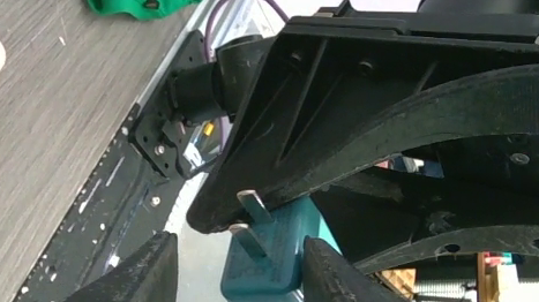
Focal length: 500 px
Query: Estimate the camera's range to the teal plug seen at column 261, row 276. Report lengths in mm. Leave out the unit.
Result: 150
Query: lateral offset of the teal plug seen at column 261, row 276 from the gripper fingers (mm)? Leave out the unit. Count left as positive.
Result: -7
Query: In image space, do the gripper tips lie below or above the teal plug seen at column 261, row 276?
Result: above
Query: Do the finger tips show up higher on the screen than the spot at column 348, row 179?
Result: no
